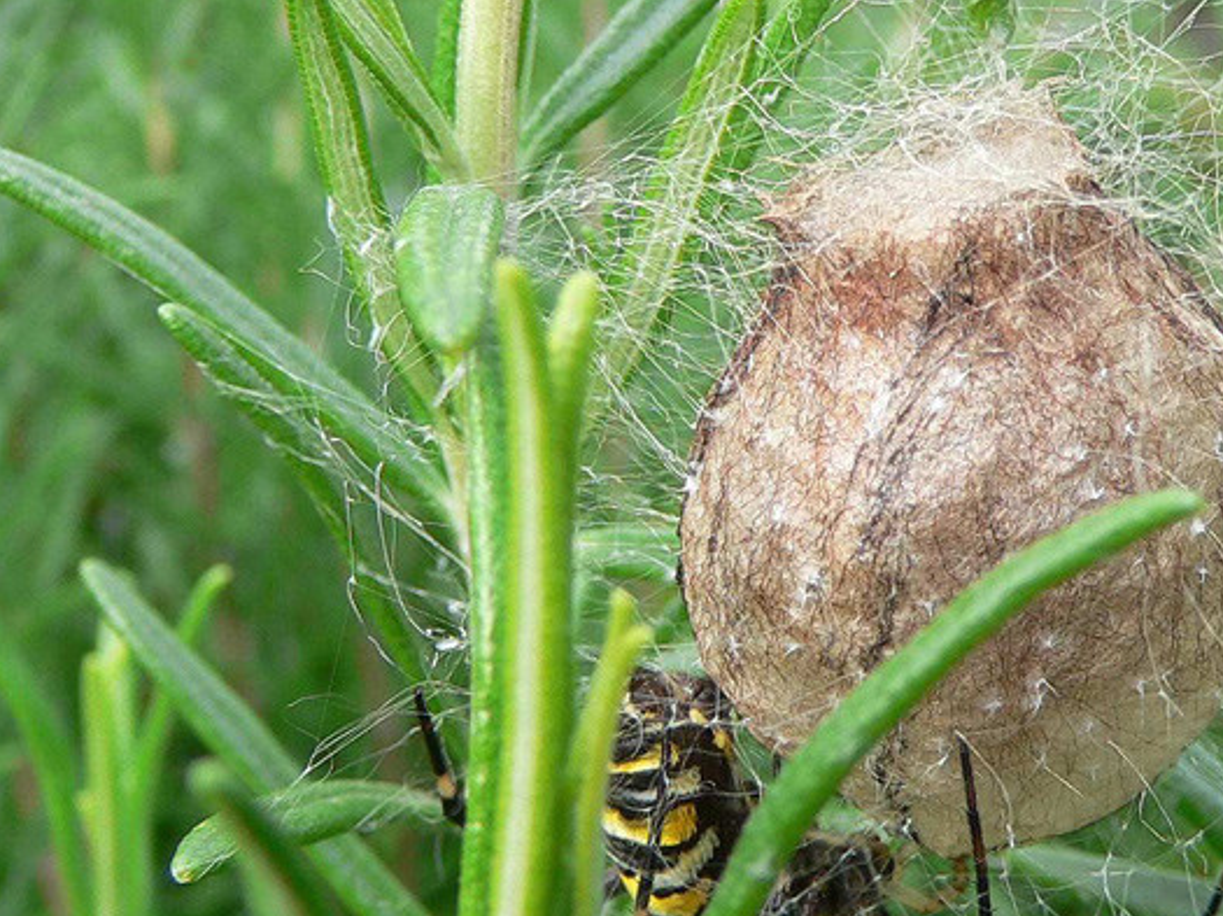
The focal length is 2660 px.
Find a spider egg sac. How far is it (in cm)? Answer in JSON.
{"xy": [967, 460], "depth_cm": 8.8}
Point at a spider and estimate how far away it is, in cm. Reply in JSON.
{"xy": [811, 898], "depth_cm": 10.5}
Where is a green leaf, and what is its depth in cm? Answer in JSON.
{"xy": [758, 875], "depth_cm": 7.5}
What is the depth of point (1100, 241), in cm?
9.3
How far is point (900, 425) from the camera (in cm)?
8.9
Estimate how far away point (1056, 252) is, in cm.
9.3
